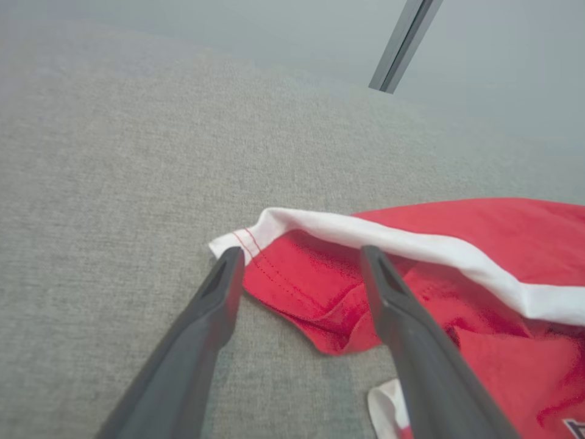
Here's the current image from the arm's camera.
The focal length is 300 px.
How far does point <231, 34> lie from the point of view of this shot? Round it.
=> 57 cm
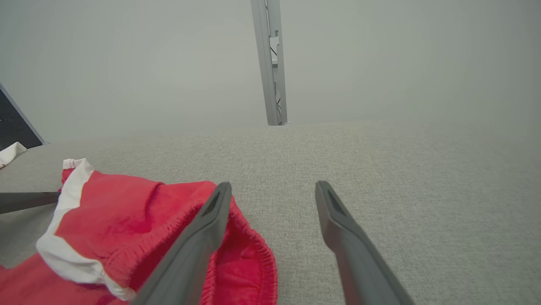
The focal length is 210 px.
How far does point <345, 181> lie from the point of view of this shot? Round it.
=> 23 cm
